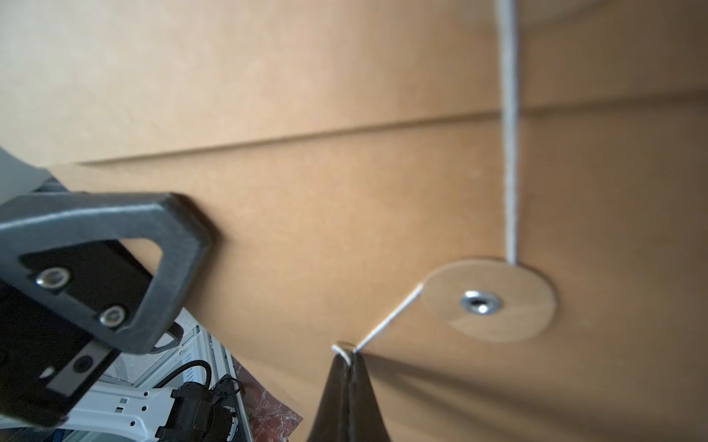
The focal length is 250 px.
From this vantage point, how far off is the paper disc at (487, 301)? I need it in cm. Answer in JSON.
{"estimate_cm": 5.0}

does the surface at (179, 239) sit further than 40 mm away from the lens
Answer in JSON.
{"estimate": true}

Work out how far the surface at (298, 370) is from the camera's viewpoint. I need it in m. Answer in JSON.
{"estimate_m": 0.123}

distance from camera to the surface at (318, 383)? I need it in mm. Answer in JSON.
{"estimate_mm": 127}

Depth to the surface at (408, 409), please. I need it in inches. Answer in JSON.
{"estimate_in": 4.1}

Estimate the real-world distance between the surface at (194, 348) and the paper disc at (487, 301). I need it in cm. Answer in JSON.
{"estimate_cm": 81.3}

